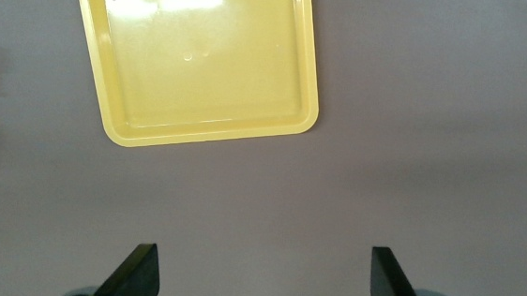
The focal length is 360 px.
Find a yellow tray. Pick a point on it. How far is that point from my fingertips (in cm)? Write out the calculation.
Where the fingertips would meet: pixel (268, 253), depth ≈ 16.4 cm
Yellow tray: pixel (201, 44), depth ≈ 56.0 cm
Ahead = object depth - fingertip depth = 56.0 - 16.4 = 39.6 cm
Right of the fingertips ≈ -13.0 cm
Down from the fingertips ≈ -17.9 cm
Distance = √(ahead² + right² + down²) = √(39.6² + (-13.0)² + (-17.9)²) = 45.4 cm
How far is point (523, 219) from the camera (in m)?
0.617
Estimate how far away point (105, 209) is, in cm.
61.4
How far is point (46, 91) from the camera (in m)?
0.575
